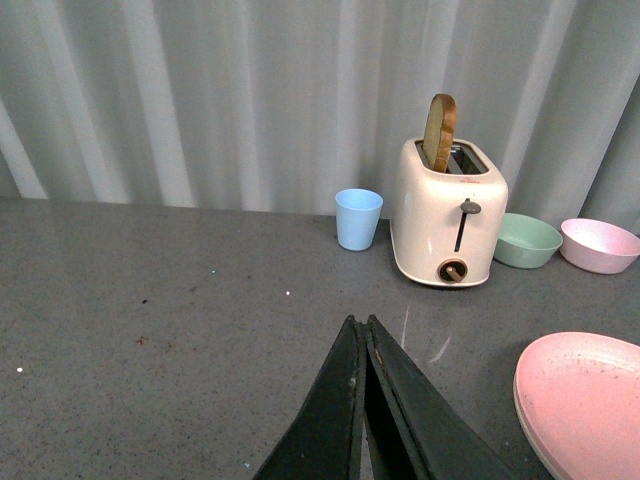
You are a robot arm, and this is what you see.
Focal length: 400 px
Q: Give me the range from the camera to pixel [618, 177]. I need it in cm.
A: 70.7 cm
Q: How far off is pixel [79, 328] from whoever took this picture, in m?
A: 0.491 m
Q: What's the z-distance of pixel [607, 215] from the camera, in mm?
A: 743 mm
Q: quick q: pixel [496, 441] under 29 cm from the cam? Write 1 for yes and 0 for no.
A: 0
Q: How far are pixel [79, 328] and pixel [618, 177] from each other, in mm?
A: 889 mm
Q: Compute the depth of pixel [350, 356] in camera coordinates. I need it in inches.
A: 3.2 in
